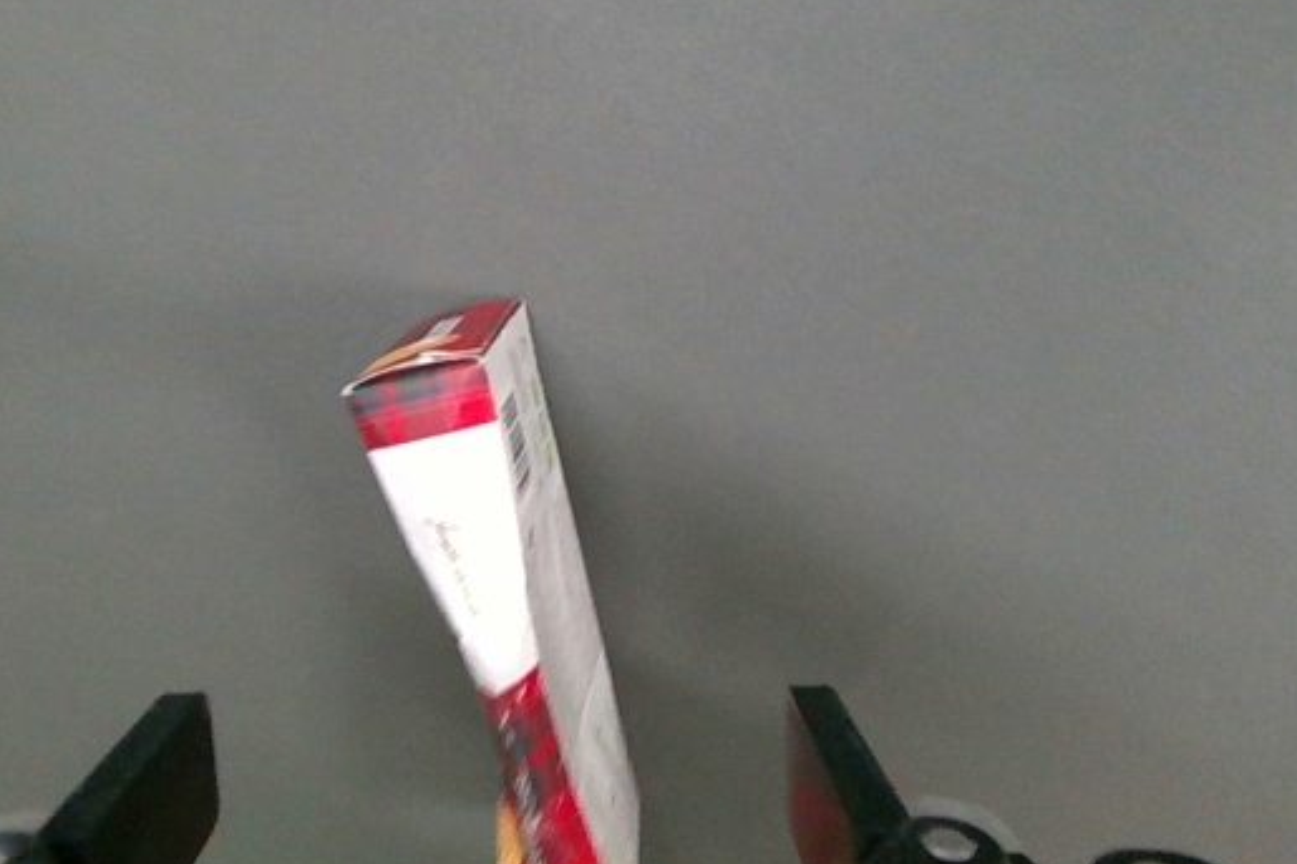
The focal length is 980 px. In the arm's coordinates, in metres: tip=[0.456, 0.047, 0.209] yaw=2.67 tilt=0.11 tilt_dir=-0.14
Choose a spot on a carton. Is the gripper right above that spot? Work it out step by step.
Carton: pixel (452, 416)
Where the gripper would land: (585, 415)
Offset right in the image: about -0.029 m
Offset up in the image: about 0.022 m
Image right, in the arm's axes = (cos(yaw), sin(yaw)) = (cos(2.67), sin(2.67)) = (-0.891, 0.454)
Image up, in the arm's axes = (-sin(yaw), cos(yaw)) = (-0.454, -0.891)
Move = offset right * image right + offset up * image up = -0.029 * (-0.891, 0.454) + 0.022 * (-0.454, -0.891) = (0.016, -0.033) m
Goal = tip + move = (0.456, 0.047) + (0.016, -0.033) = (0.472, 0.014) m
Distance to move = sqrt(0.016^2 + (-0.033)^2) = 0.037 m
Lined up (within 0.02 m)? 0.037 >= 0.02, so no
